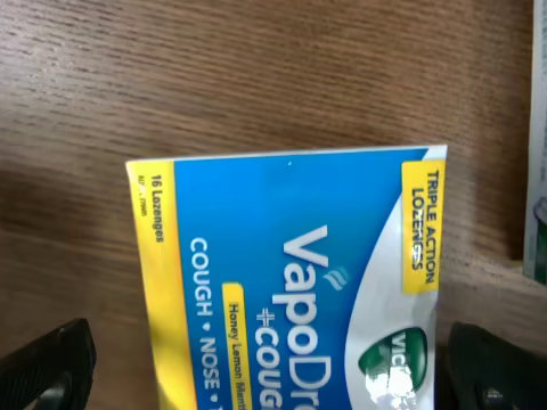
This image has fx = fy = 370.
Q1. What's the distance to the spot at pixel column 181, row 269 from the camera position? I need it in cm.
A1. 10 centimeters

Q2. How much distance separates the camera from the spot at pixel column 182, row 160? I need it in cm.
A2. 9 centimeters

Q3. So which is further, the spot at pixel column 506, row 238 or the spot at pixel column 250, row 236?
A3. the spot at pixel column 506, row 238

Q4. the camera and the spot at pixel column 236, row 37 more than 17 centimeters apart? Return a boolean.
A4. false

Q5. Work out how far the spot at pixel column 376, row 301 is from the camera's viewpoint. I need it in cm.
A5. 10 centimeters

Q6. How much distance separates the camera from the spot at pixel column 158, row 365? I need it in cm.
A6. 10 centimeters

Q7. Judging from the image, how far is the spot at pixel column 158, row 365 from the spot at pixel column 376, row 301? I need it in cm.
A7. 6 centimeters

